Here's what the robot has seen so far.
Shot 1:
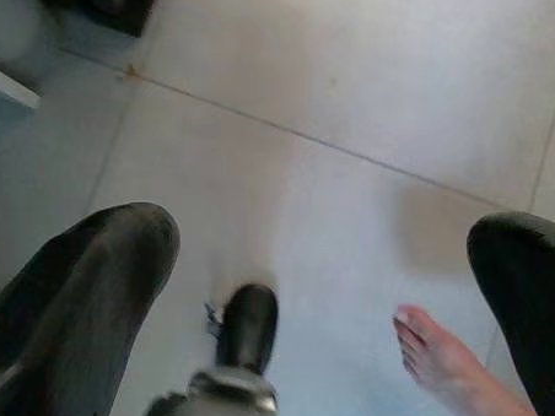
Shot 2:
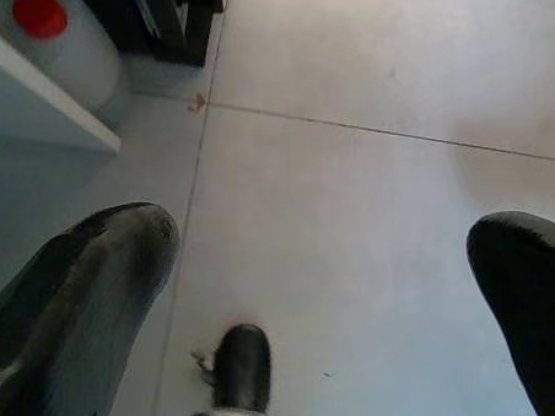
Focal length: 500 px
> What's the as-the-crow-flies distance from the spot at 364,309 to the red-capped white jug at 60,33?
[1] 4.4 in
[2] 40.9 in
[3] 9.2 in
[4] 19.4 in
4
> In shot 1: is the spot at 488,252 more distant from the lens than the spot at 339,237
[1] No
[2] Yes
1
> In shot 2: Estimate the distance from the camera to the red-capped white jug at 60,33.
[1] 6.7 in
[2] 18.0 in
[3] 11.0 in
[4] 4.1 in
2
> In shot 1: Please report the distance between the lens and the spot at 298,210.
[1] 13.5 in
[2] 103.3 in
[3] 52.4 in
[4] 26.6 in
4
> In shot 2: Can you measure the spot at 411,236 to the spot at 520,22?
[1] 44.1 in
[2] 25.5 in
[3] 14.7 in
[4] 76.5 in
3
